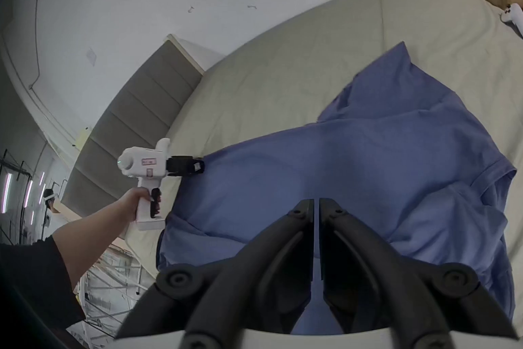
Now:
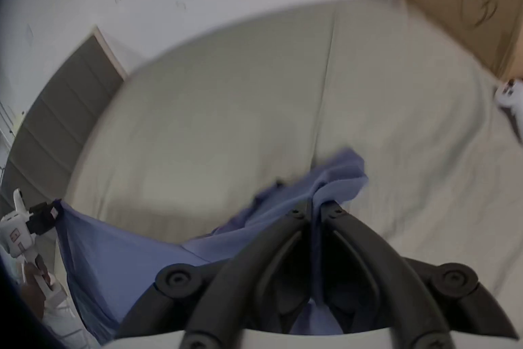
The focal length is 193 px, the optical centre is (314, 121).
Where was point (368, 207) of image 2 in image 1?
[424, 72]
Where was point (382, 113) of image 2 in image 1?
[423, 35]
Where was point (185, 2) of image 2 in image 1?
[255, 4]
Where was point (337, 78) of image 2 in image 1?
[391, 25]
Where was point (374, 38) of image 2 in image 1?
[411, 1]
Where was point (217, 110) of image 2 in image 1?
[315, 55]
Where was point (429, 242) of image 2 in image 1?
[465, 84]
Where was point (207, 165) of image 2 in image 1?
[317, 79]
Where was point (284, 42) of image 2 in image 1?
[349, 15]
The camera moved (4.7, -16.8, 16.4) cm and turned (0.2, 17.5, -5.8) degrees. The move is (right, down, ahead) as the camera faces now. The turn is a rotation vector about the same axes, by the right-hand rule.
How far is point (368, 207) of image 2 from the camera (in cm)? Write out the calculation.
In image 1: (424, 72)
Lens distortion: too large to triangulate
Depth by eye ≈ 19.4 cm
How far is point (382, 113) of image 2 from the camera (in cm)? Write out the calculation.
In image 1: (423, 35)
Lens distortion: too large to triangulate
Depth by eye ≈ 27.2 cm
